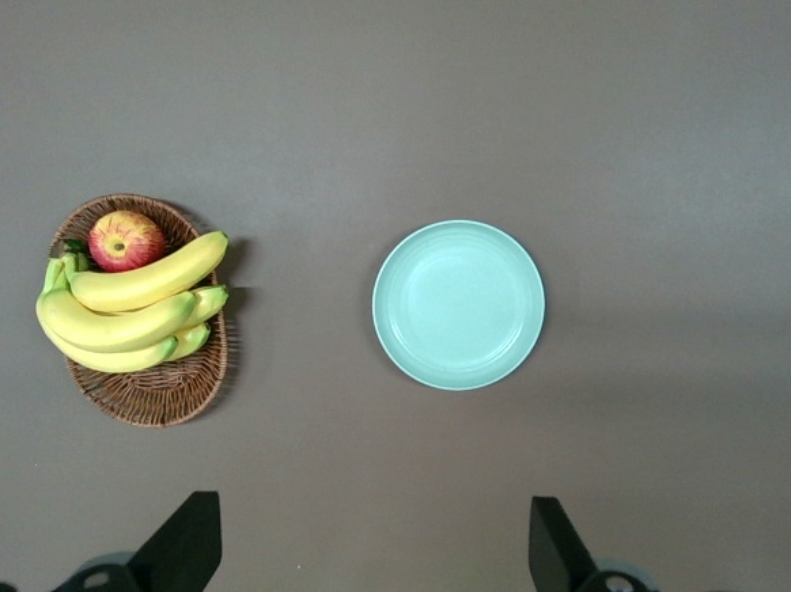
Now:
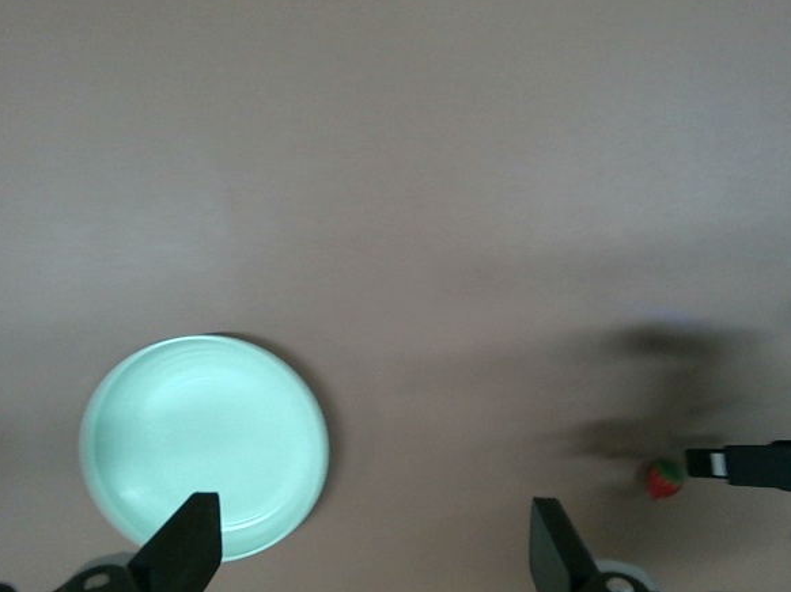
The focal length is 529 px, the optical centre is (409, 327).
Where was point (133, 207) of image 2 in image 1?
[429, 124]
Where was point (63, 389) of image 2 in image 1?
[353, 251]
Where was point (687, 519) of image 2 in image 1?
out of view
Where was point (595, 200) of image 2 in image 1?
[772, 161]
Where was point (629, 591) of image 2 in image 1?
on the gripper
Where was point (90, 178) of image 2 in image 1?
[402, 100]
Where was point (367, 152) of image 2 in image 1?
[604, 105]
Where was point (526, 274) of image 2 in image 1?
[707, 212]
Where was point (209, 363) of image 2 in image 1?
[463, 245]
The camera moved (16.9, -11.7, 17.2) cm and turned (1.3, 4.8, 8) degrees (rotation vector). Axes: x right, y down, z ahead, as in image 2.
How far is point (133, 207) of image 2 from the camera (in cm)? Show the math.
Same point in image 1: (429, 124)
Lens distortion: small
Corrected for the turn = (429, 124) rotated by (-1.3, -4.8, -8) degrees = (357, 139)
Disparity in x = 357 - 133 = 224 px
Pixels from centre = 357 - 409 = -52 px
Depth = (focal length * move right - pixels from centre * move ahead) / disparity = (529 * 16.9 - (-52) * 17.2) / 224 = (8940.1 - (-894.4)) / 224 = 9834.5 / 224 = 43.9 cm
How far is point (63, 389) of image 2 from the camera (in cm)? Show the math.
Same point in image 1: (353, 251)
Lens distortion: small
Corrected for the turn = (353, 251) rotated by (-1.3, -4.8, -8) degrees = (299, 274)
Disparity in x = 299 - 63 = 236 px
Pixels from centre = 299 - 409 = -110 px
Depth = (focal length * move right - pixels from centre * move ahead) / disparity = (529 * 16.9 - (-110) * 17.2) / 236 = (8940.1 - (-1892)) / 236 = 10832.1 / 236 = 45.9 cm
